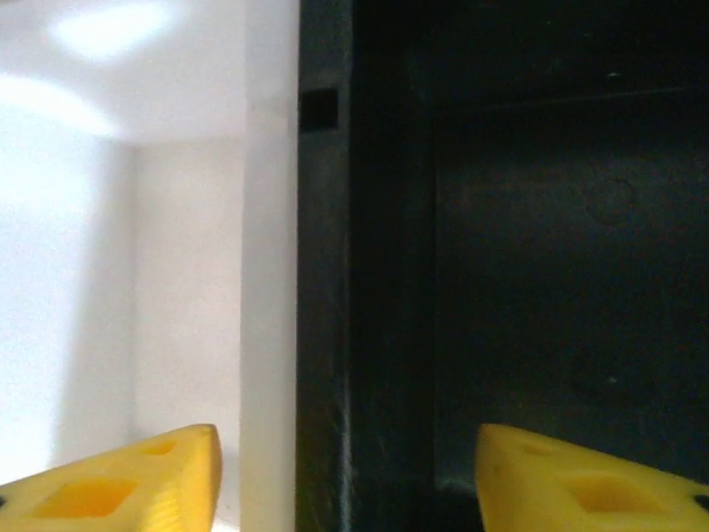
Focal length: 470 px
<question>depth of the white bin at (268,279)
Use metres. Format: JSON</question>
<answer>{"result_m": 0.080}</answer>
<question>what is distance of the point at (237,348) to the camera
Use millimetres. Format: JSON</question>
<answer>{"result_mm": 171}</answer>
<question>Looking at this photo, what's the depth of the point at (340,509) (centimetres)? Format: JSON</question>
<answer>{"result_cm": 7.5}</answer>
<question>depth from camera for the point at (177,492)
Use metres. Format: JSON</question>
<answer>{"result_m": 0.070}</answer>
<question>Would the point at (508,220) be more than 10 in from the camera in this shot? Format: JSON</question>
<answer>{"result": false}</answer>
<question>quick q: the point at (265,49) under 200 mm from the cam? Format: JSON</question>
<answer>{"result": true}</answer>
